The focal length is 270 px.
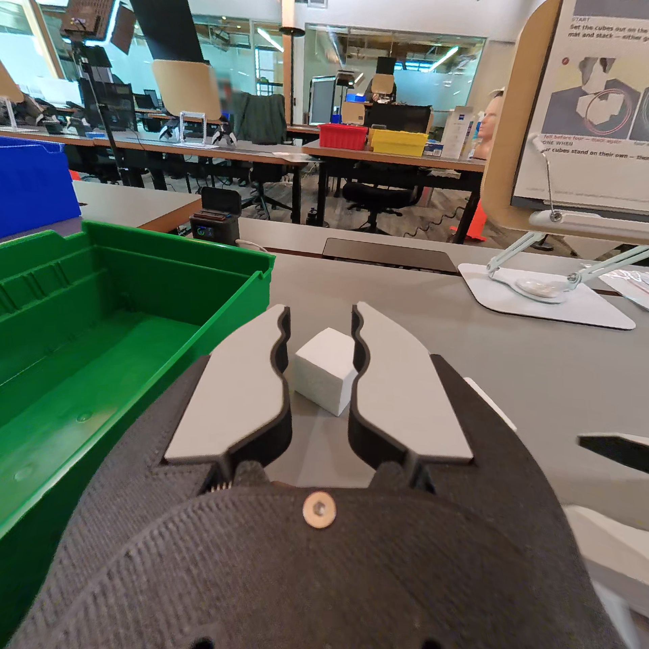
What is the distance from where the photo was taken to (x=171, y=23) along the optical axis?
50.02 inches

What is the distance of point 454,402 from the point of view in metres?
0.076

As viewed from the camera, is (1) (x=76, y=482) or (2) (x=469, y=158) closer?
(1) (x=76, y=482)

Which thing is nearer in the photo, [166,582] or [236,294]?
[166,582]

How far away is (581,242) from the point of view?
86.35 inches

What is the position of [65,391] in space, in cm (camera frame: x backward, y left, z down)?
(-23.5, 22.4, 5.8)

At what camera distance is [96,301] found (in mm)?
298

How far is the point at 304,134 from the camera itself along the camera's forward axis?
10.676 ft

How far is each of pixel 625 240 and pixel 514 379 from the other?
0.712ft

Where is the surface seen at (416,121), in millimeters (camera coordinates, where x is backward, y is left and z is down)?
(-2047, -695, -1528)

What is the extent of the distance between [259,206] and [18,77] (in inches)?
225.50

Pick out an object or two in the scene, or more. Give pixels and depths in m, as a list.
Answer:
- blue bin (31, 182): 0.381 m
- open green bin (105, 351): 0.274 m

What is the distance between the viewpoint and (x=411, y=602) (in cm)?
4.0

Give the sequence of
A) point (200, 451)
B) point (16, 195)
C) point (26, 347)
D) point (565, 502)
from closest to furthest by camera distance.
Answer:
point (200, 451) < point (565, 502) < point (26, 347) < point (16, 195)

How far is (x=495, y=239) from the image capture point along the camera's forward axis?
2.969 metres

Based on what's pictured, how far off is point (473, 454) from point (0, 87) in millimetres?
2756

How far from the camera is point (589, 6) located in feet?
0.917

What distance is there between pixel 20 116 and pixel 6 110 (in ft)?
1.210
